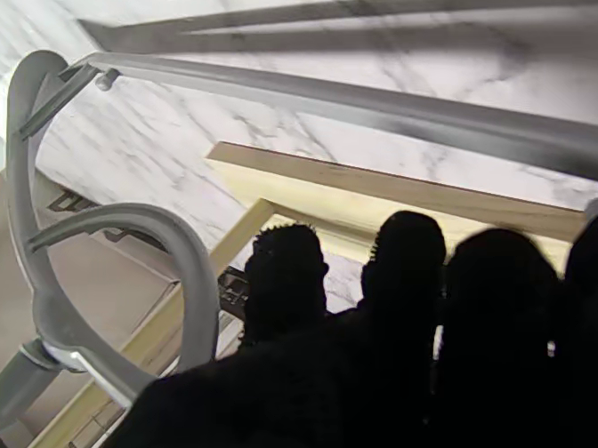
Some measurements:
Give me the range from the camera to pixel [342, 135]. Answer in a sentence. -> Measured from the camera, pixel [342, 135] is 23.6 centimeters away.
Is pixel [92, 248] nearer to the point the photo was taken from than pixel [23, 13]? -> no
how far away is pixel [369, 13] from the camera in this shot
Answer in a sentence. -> Looking through the camera, pixel [369, 13] is about 16.7 centimeters away.
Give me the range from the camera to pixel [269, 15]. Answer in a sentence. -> The image puts pixel [269, 15] at a depth of 19.9 centimeters.
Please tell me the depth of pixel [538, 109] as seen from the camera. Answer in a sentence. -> Pixel [538, 109] has a depth from the camera of 15.4 centimeters.
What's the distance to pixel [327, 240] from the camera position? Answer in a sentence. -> Pixel [327, 240] is at a depth of 31.3 centimeters.
